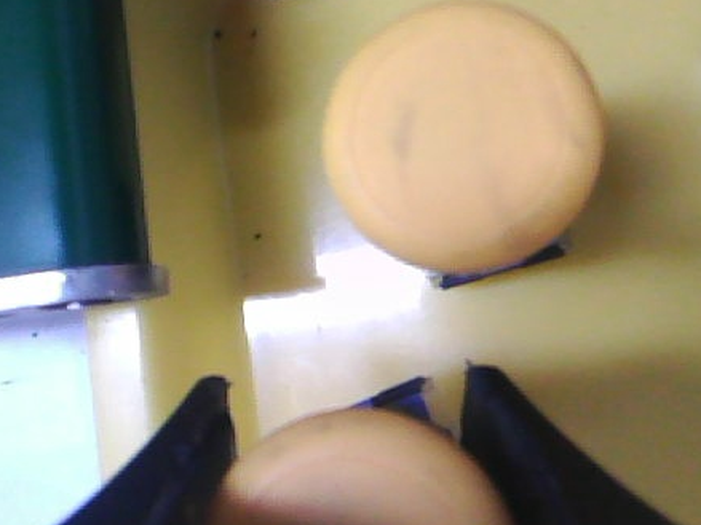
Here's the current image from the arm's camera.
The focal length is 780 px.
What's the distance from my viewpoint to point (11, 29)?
Point (11, 29) is at a depth of 13.4 centimeters.
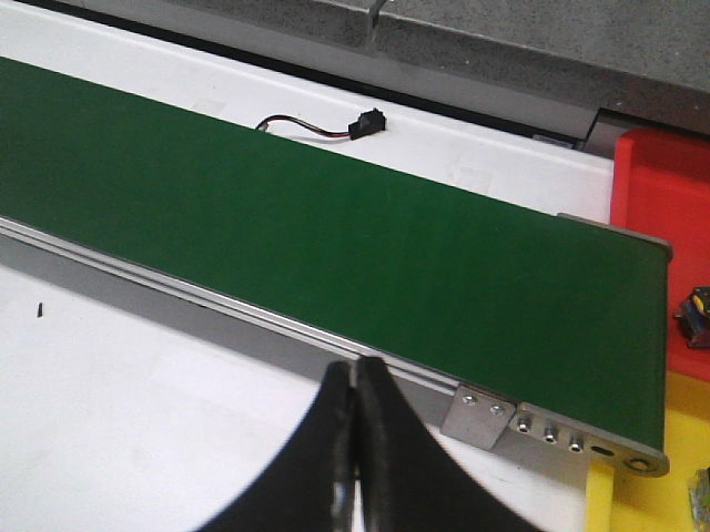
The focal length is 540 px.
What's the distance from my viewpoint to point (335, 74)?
Point (335, 74) is at a depth of 59.4 centimeters.
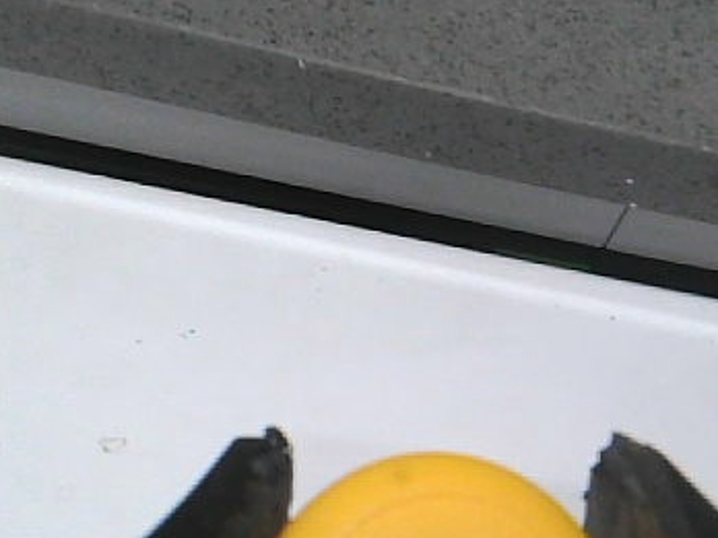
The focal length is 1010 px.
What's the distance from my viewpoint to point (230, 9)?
Point (230, 9) is at a depth of 36.4 centimeters.
